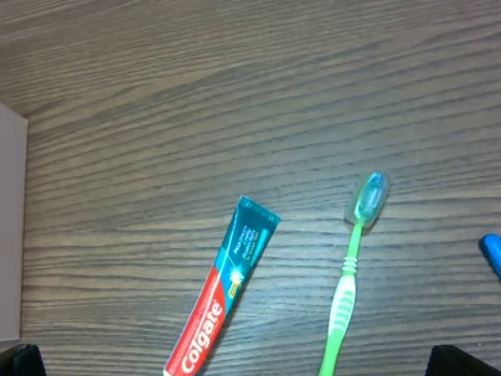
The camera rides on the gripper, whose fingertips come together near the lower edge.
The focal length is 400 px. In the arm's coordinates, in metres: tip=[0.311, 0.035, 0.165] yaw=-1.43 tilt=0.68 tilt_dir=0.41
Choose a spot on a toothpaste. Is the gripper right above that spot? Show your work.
Toothpaste: at (252, 225)
Going straight down, the gripper lands at: (285, 333)
Gap right in the image: about -0.019 m
Gap up in the image: about 0.070 m
Image right, in the arm's axes = (cos(yaw), sin(yaw)) = (cos(-1.43), sin(-1.43)) = (0.140, -0.990)
Image up, in the arm's axes = (-sin(yaw), cos(yaw)) = (0.990, 0.140)
Move = gap right * image right + gap up * image up = -0.019 * (0.140, -0.990) + 0.070 * (0.990, 0.140) = (0.067, 0.029) m
New position = tip + move = (0.311, 0.035) + (0.067, 0.029) = (0.378, 0.064) m
Distance to move = sqrt(0.067^2 + 0.029^2) = 0.073 m
Lined up (within 0.02 m)? 0.073 >= 0.02, so no
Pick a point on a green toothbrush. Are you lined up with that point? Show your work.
Green toothbrush: at (368, 200)
Going straight down, the gripper lands at: (285, 333)
Gap right in the image: about 0.055 m
Gap up in the image: about 0.081 m
Image right, in the arm's axes = (cos(yaw), sin(yaw)) = (cos(-1.43), sin(-1.43)) = (0.140, -0.990)
Image up, in the arm's axes = (-sin(yaw), cos(yaw)) = (0.990, 0.140)
Move = gap right * image right + gap up * image up = 0.055 * (0.140, -0.990) + 0.081 * (0.990, 0.140) = (0.088, -0.043) m
New position = tip + move = (0.311, 0.035) + (0.088, -0.043) = (0.399, -0.008) m
Distance to move = sqrt(0.088^2 + (-0.043)^2) = 0.098 m
Lined up (within 0.02 m)? 0.098 >= 0.02, so no
